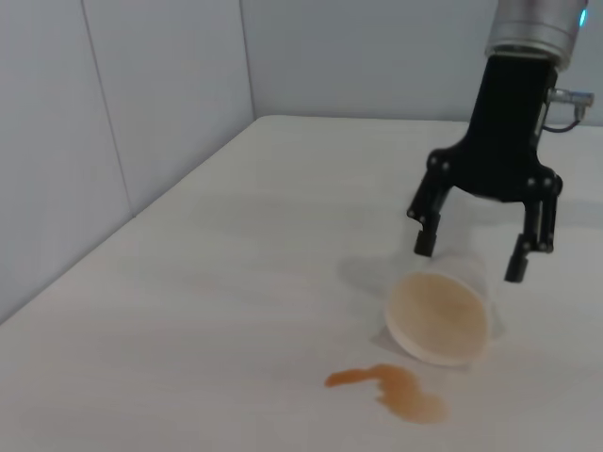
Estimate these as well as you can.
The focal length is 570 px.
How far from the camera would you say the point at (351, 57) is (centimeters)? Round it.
90 centimeters
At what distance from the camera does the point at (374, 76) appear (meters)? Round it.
0.90 meters
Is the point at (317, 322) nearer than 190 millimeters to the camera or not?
Nope
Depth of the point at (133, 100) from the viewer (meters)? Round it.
0.65 meters
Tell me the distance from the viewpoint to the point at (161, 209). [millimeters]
665 millimeters
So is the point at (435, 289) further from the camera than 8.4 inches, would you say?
Yep
